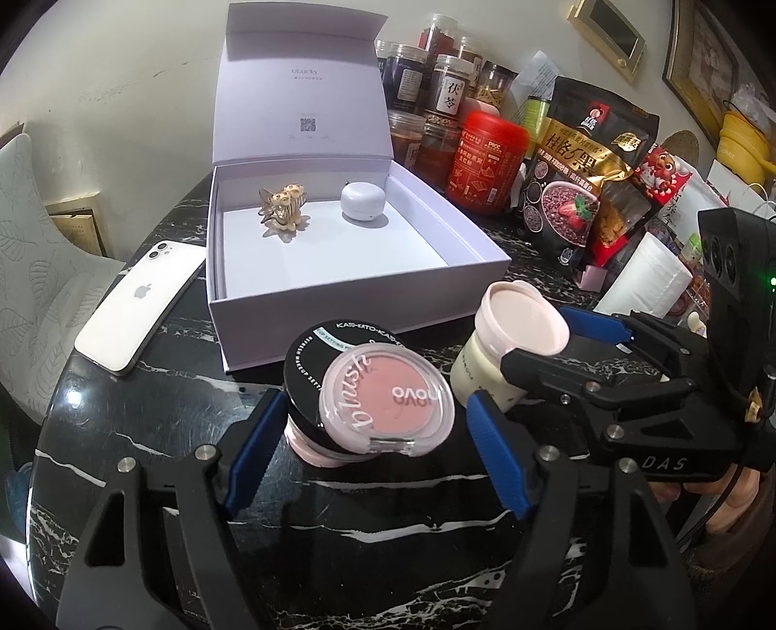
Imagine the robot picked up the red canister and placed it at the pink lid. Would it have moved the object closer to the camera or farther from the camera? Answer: Closer.
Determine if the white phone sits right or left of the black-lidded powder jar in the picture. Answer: Left.
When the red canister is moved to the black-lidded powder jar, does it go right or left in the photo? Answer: Left.
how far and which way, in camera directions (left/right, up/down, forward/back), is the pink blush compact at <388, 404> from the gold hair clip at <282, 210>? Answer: Right: 96 mm, down: 135 mm and back: 152 mm.
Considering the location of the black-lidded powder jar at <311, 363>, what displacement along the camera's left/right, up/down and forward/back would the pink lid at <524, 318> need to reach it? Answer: Left: 114 mm, down: 18 mm and back: 33 mm.
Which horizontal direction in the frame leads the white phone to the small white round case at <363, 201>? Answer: Right.
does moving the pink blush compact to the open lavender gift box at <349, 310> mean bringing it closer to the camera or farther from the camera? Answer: Farther.
